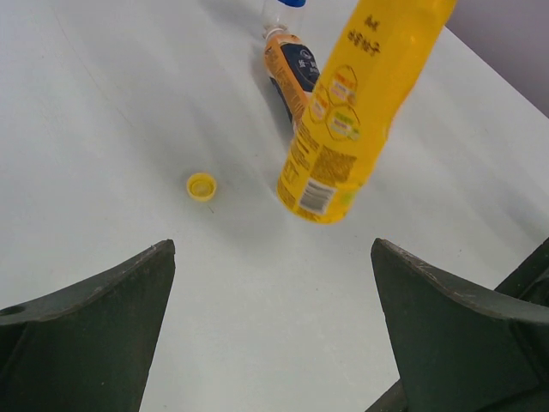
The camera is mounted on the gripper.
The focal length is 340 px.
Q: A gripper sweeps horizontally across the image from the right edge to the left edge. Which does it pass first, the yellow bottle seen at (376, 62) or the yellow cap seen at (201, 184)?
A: the yellow bottle
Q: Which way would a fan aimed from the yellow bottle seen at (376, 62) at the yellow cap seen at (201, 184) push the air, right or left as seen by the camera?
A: left
